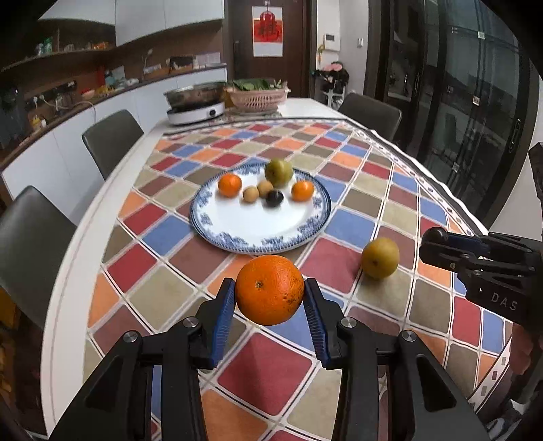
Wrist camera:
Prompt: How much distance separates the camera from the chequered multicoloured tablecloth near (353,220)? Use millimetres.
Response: Roughly 305 millimetres.

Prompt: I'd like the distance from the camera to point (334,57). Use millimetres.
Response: Roughly 1649 millimetres.

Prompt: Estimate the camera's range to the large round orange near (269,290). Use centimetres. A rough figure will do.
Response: Roughly 10 centimetres.

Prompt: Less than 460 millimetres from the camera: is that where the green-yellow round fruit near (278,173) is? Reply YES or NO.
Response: YES.

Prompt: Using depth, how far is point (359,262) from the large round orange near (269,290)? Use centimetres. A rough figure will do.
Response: Roughly 19 centimetres.

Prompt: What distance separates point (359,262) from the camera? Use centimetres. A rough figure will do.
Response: Roughly 25 centimetres.

